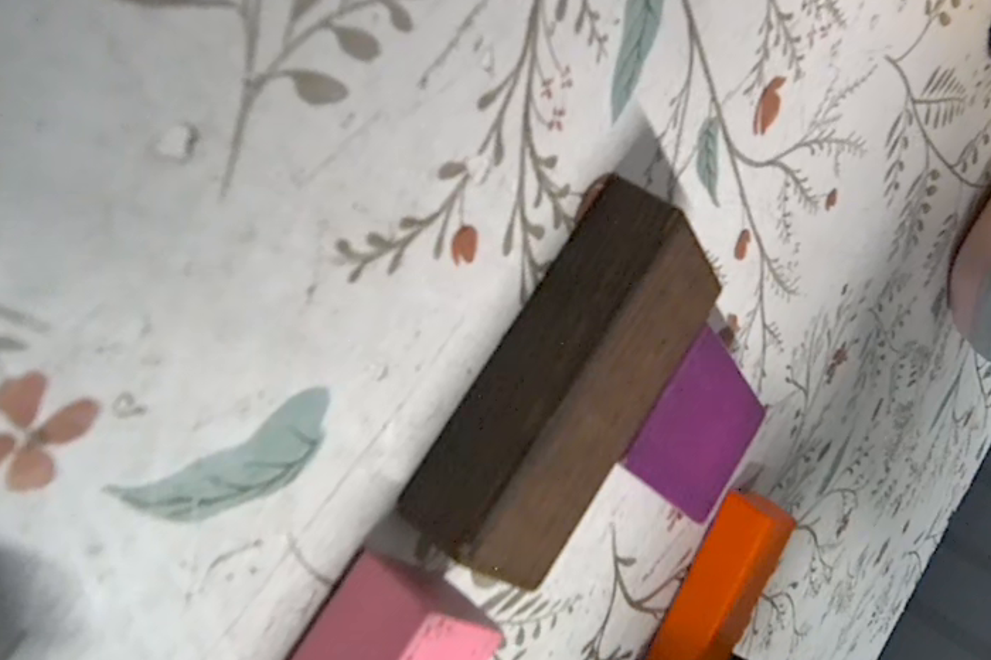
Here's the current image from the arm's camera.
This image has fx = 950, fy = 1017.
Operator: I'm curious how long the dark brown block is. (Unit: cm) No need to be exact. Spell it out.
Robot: Six centimetres
